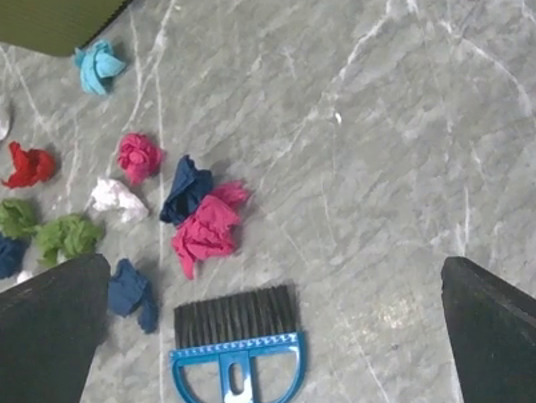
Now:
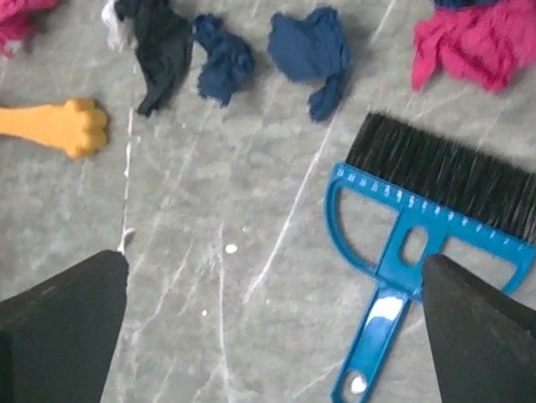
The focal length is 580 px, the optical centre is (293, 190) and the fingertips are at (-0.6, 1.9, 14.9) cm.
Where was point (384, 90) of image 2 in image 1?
[179, 289]
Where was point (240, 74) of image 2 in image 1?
[99, 332]
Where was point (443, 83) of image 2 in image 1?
[206, 266]
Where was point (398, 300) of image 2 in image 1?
out of view
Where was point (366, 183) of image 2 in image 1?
[192, 353]
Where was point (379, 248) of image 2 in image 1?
[220, 394]
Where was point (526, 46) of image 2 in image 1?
[218, 219]
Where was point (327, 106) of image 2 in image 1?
[150, 319]
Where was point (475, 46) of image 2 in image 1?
[198, 234]
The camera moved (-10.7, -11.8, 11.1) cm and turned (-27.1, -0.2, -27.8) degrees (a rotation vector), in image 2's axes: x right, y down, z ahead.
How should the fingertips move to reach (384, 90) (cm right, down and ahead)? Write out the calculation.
Same point in image 1: (179, 289)
Lens distortion: small
With the camera's turn undone = (179, 289) rotated by (27.1, 0.2, 27.8) degrees = (209, -50)
Parallax in x = 209 − 384 = -175 px
Pixels from centre = 209 − 293 = -84 px
Depth = (focal length × move right − pixels from centre × move ahead) ÷ parallax = (580 × (-10.7) − (-84) × 11.1) ÷ (-175) = (-6206 − (-932.4)) ÷ (-175) = -5273.6 ÷ (-175) = 30.1 cm
Right of the camera = (x − centre x) × depth ÷ focal length = (384 − 293) × 30.1 ÷ 580 = 4.7 cm
Down from the camera = (y − centre y) × depth ÷ focal length = (90 − 190) × 30.1 ÷ 580 = -5.2 cm
From the fingertips = (right, down, depth) − fingertips = (4.7, -5.2, 30.1) − (-0.6, 1.9, 14.9) = (5.3, -7.1, 15.2) cm
Would closing now pinch that exact spot? no
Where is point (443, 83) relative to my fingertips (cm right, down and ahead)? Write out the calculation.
Same point in image 1: (206, 266)
Lens distortion: small
With the camera's turn undone = (206, 266) rotated by (27.1, 0.2, 27.8) degrees = (245, -60)
Parallax in x = 245 − 443 = -198 px
Pixels from centre = 245 − 293 = -48 px
Depth = (focal length × move right − pixels from centre × move ahead) ÷ parallax = (580 × (-10.7) − (-48) × 11.1) ÷ (-198) = (-6206 − (-532.8)) ÷ (-198) = -5673.2 ÷ (-198) = 28.7 cm
Right of the camera = (x − centre x) × depth ÷ focal length = (443 − 293) × 28.7 ÷ 580 = 7.4 cm
Down from the camera = (y − centre y) × depth ÷ focal length = (83 − 190) × 28.7 ÷ 580 = -5.3 cm
From the fingertips = (right, down, depth) − fingertips = (7.4, -5.3, 28.7) − (-0.6, 1.9, 14.9) = (8.0, -7.2, 13.8) cm
Would closing now pinch that exact spot? no
